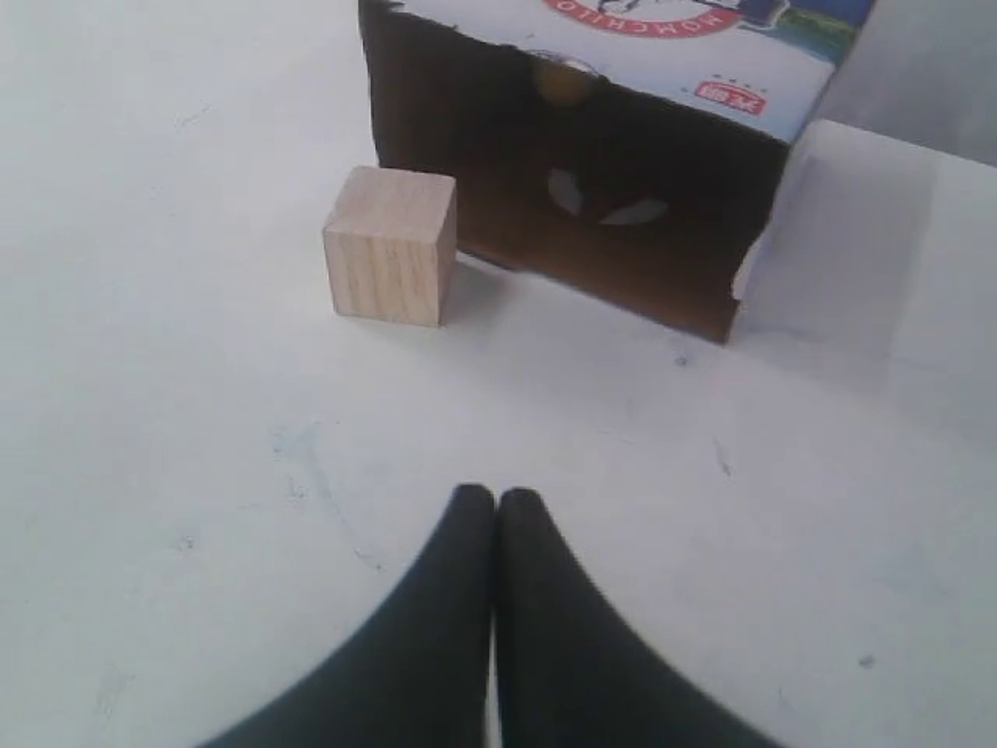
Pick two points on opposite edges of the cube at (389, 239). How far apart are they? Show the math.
Real size ≈ 8.2 cm
Edge pixels: (381, 319), (397, 171)
Apparent size = sqrt((397 - 381)^2 + (319 - 171)^2) = 149 px
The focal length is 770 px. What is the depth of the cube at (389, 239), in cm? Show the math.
Depth = focal length * real size / apparent size = 770 * 8.2 / 149 = 42.4 cm
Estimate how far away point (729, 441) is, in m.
0.384
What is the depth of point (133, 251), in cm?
46.4
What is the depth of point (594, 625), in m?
0.079
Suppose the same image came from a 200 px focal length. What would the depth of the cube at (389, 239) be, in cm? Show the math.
Depth = focal length * real size / apparent size = 200 * 8.2 / 149 = 11.0 cm
